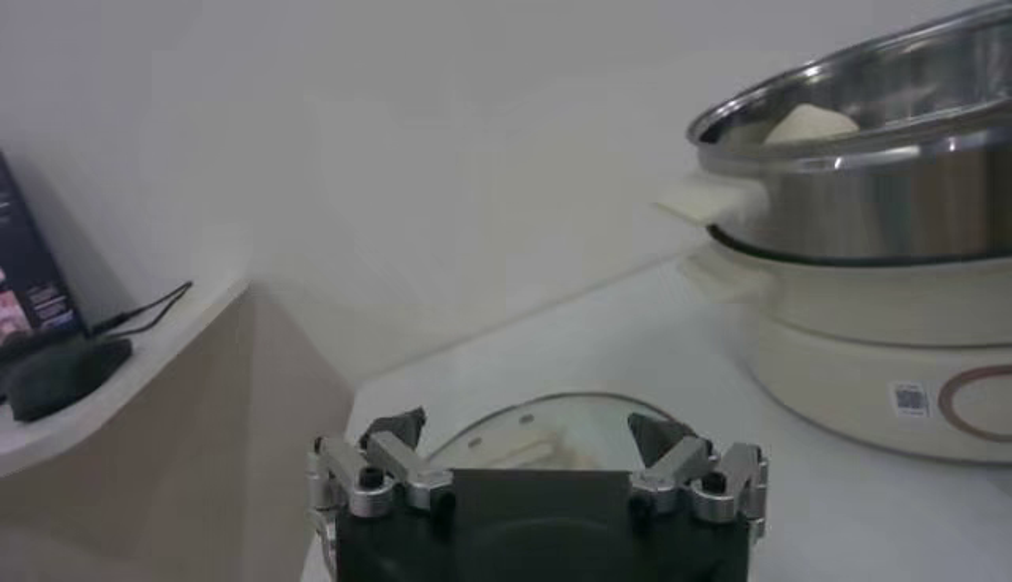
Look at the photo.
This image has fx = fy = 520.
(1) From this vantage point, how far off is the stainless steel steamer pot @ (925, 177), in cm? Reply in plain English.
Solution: It's roughly 24.1 cm from the lens.
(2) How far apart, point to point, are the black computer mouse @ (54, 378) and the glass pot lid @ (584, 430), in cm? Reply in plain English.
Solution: Roughly 43.1 cm in a straight line.
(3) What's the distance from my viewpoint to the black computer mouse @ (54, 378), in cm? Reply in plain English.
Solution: 40.5 cm from the camera.
